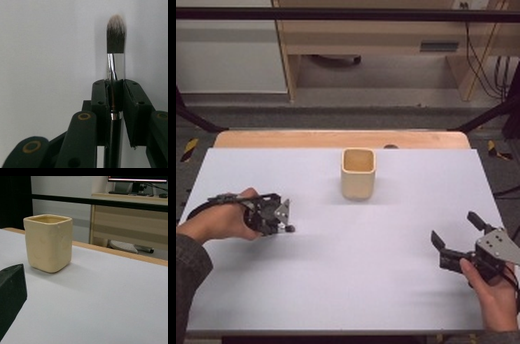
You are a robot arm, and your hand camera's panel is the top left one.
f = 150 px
- State how much farther from the camera the small brush near column 114, row 59 is than the point at column 139, row 118.
- 2.1 cm
- How much is the distance from the small brush near column 114, row 59 to the point at column 48, row 62?
- 5.8 cm
- Given the point at column 153, row 61 and the point at column 48, row 62, return the one farther from the camera.
- the point at column 48, row 62
